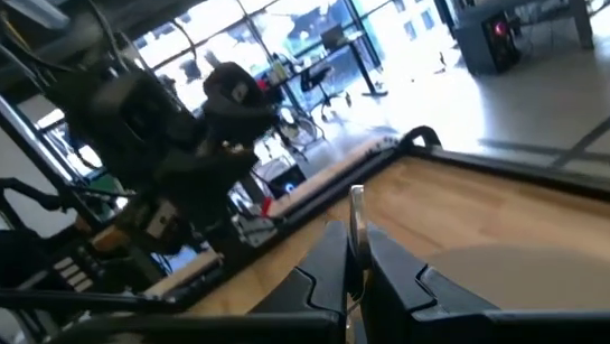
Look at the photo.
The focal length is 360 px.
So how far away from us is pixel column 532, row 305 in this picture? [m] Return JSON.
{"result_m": 0.300}

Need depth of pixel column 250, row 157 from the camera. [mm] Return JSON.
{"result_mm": 275}

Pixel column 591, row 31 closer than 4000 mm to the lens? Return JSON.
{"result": true}

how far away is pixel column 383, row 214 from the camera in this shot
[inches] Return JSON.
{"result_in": 21.8}

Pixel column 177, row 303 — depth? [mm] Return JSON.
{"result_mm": 612}

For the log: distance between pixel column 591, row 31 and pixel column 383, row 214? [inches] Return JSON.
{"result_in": 122.2}

